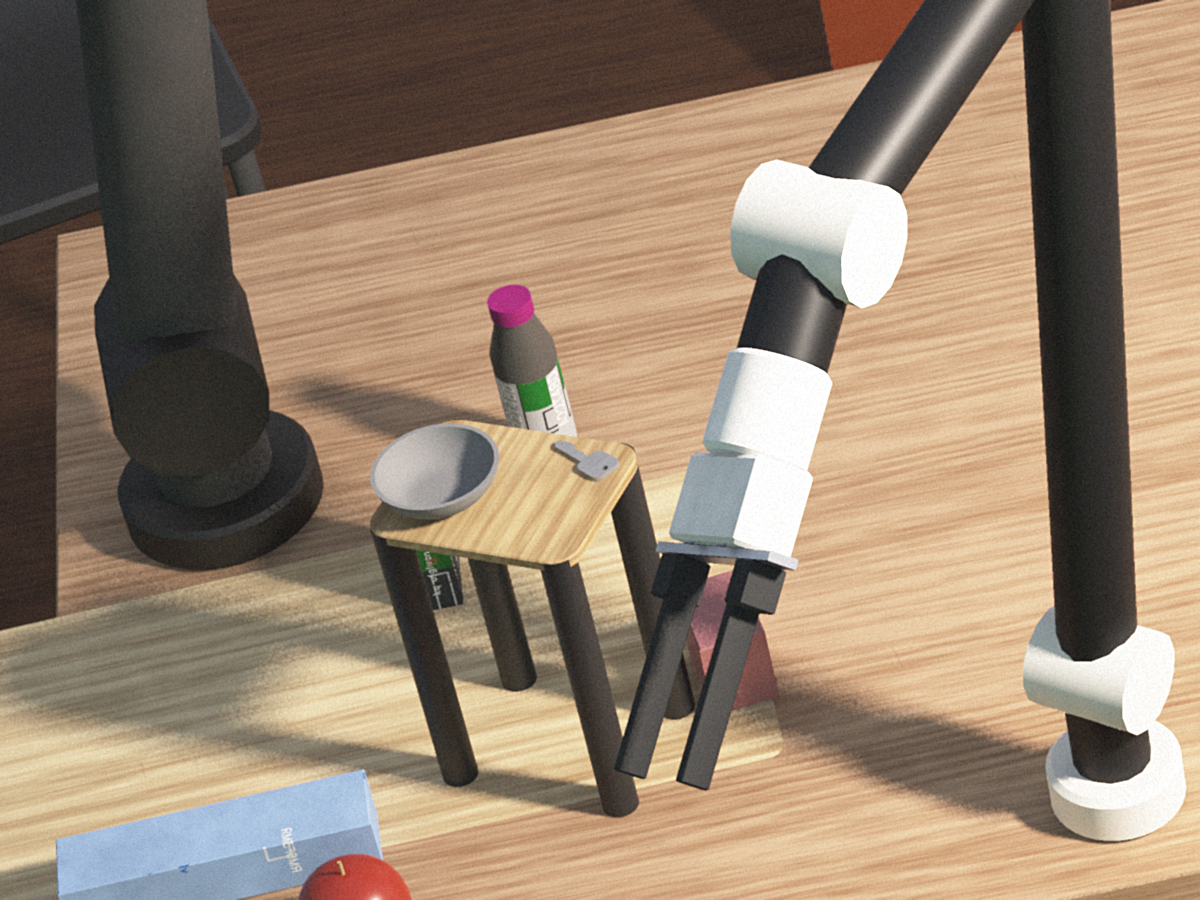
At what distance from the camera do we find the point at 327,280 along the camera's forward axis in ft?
10.59

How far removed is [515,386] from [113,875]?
458 millimetres

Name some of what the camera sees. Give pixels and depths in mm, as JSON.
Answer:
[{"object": "bowl", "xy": [435, 470], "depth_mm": 2681}, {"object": "key", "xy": [591, 463], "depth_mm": 2659}]

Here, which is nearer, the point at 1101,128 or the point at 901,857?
the point at 1101,128

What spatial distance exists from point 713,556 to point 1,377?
257.2 centimetres

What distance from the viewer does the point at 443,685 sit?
2.73 metres

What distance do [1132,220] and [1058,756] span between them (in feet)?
1.89

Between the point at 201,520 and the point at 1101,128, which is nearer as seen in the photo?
the point at 1101,128

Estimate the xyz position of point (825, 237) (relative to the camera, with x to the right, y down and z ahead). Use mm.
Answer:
(114, -107, 2204)

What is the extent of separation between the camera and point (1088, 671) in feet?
8.43

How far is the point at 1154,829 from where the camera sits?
263.4 centimetres

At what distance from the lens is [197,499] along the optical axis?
299.1 cm

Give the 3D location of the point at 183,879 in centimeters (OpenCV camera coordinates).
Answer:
(-26.0, 26.8, 272.4)

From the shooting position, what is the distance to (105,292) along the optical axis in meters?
2.98

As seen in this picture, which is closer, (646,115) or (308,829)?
(308,829)

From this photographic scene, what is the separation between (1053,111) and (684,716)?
58.0cm

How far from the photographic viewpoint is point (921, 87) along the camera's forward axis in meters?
2.25

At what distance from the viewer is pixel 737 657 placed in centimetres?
218.2
